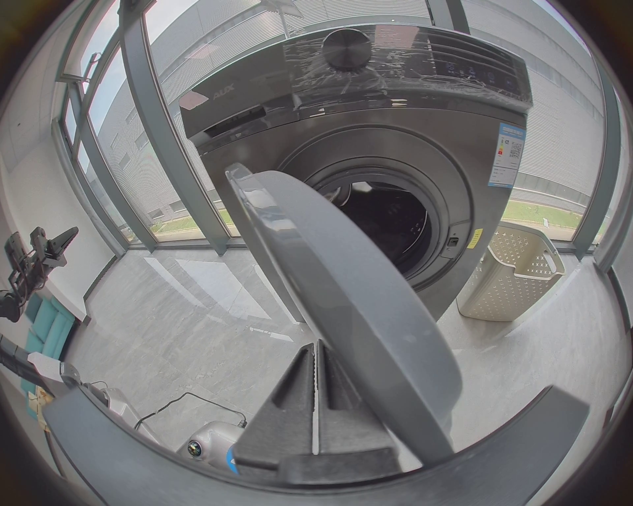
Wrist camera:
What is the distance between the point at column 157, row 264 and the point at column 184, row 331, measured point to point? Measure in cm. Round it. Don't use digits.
one hundred twenty centimetres
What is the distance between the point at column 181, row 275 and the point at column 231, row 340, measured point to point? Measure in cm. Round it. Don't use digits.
ninety centimetres
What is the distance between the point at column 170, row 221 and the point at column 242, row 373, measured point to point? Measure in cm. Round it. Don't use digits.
one hundred sixty-six centimetres
